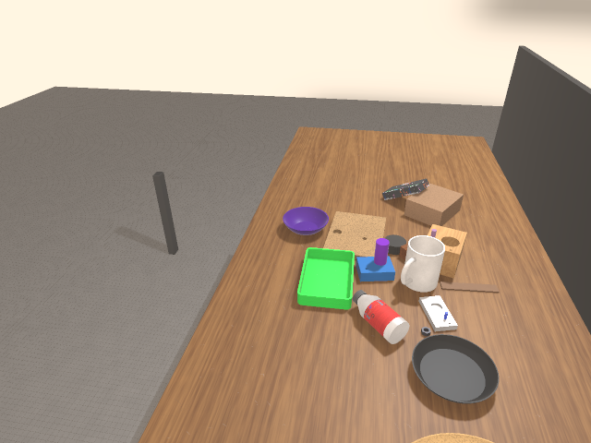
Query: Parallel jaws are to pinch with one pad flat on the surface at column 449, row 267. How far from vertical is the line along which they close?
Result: 90 deg
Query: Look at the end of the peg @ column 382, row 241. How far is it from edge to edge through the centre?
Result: 2.9cm
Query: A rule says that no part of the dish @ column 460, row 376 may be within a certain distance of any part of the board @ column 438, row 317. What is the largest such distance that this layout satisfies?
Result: 3.1cm
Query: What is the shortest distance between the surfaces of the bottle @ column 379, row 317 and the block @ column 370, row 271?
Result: 6.7cm
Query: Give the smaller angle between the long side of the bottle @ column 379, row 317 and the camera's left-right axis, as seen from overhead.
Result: 58 deg
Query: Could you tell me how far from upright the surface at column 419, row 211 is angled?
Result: 0 deg
